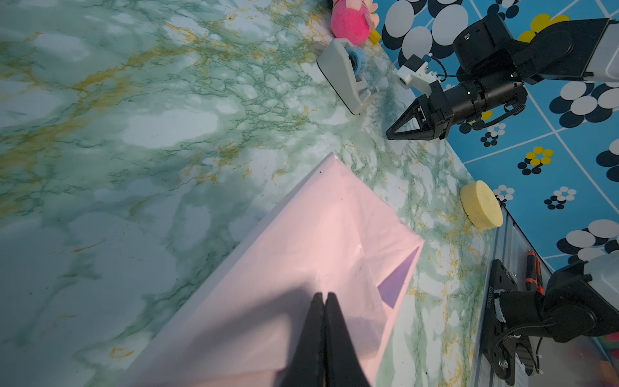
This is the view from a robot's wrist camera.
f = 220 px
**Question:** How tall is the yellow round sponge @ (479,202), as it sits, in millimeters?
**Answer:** 34 mm

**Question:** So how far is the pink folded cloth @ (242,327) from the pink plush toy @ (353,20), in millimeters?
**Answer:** 484 mm

